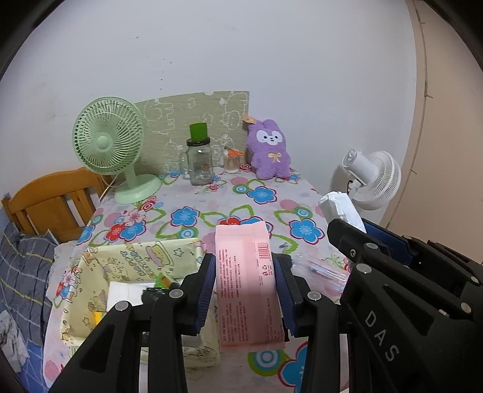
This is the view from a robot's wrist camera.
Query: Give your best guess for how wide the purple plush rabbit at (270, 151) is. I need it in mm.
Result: Approx. 123 mm
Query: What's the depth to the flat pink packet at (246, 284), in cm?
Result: Approx. 10.9 cm
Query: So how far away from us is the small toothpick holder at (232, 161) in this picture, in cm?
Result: Approx. 61.3 cm
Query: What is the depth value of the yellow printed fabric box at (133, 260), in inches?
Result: Approx. 9.3 in
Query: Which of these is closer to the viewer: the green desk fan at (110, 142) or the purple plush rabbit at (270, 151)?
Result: The green desk fan
